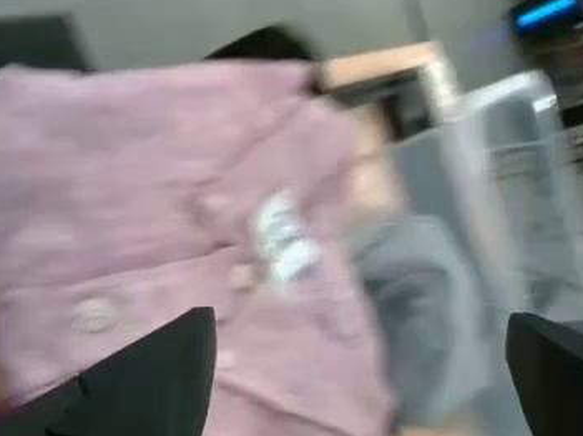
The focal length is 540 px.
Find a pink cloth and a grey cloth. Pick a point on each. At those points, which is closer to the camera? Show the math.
Pink cloth: at (138, 159), depth ≈ 22.4 cm
Grey cloth: at (416, 274), depth ≈ 36.2 cm
Depths: 22.4 < 36.2
Answer: pink cloth
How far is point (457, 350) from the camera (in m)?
0.366
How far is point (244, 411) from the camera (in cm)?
24.3
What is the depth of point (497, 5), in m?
3.354
